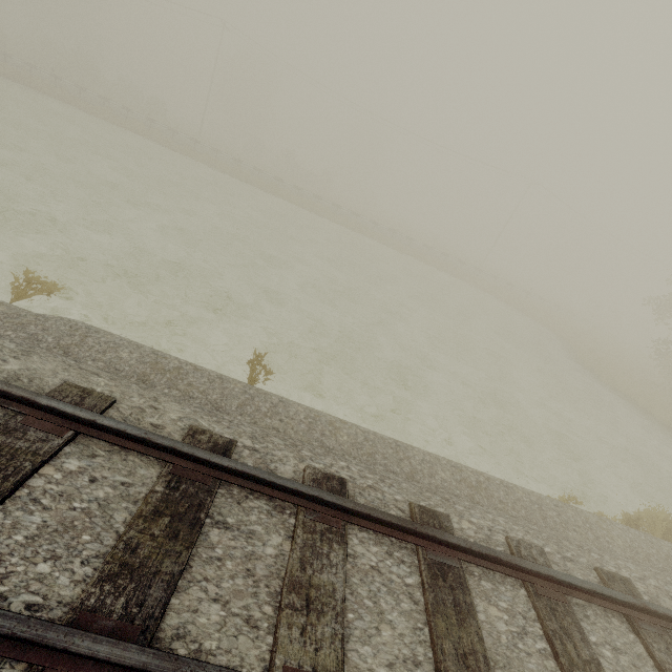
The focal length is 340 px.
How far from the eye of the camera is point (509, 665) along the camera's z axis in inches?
121

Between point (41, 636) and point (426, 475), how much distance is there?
14.4 ft

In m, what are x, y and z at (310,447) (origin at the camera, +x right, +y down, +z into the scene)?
(-0.34, 1.49, 4.48)

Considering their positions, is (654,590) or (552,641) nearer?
(552,641)

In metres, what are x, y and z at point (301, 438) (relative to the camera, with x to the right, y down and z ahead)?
(-0.47, 1.42, 4.66)

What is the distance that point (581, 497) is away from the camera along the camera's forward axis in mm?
8133

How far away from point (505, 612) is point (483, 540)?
789 mm

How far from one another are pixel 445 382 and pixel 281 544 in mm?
8760

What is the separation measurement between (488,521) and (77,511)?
184 inches

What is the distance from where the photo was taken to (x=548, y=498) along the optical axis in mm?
5875

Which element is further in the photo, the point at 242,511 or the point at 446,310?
the point at 446,310

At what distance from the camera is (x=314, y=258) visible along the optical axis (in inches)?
691

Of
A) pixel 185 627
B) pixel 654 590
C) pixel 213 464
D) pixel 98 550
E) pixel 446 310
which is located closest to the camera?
pixel 185 627

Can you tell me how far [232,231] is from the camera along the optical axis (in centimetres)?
1595

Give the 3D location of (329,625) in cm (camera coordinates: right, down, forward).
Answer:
(-6, 233, 271)

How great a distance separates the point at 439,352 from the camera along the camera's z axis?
42.8ft

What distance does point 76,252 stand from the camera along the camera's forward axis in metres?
8.74

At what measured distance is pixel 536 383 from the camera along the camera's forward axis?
14047 millimetres

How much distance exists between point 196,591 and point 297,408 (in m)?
2.78

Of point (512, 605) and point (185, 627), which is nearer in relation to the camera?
point (185, 627)

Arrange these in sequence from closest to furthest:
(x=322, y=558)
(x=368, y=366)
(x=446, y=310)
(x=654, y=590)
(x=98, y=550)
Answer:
(x=98, y=550), (x=322, y=558), (x=654, y=590), (x=368, y=366), (x=446, y=310)

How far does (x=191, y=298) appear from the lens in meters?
9.12

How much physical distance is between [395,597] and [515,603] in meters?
1.51
